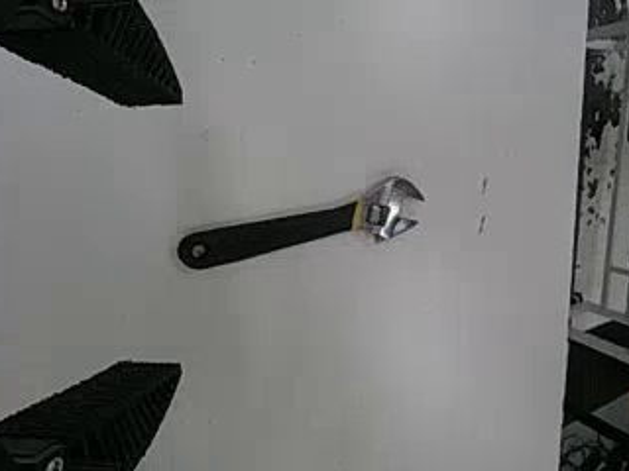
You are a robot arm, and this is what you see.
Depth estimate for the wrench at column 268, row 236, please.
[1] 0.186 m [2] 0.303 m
2
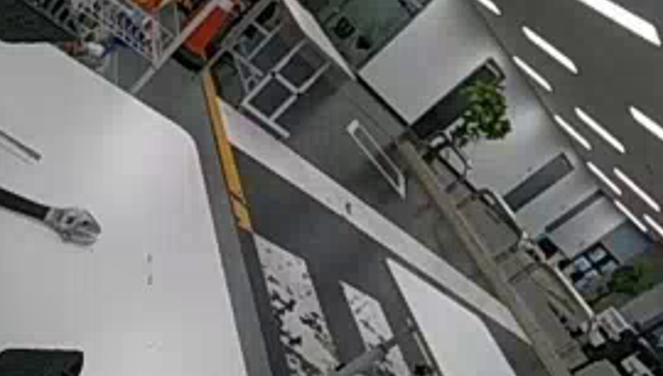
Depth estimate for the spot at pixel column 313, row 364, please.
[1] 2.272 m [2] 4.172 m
1
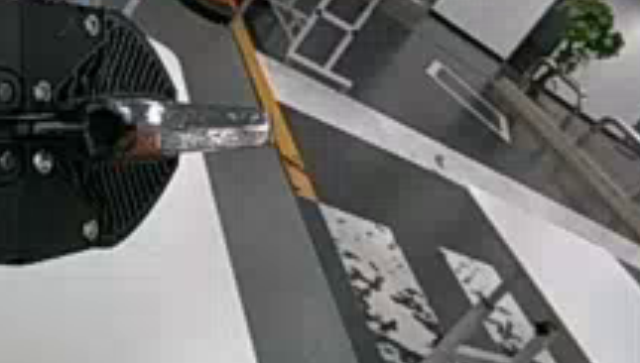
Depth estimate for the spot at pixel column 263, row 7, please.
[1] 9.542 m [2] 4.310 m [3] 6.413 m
2
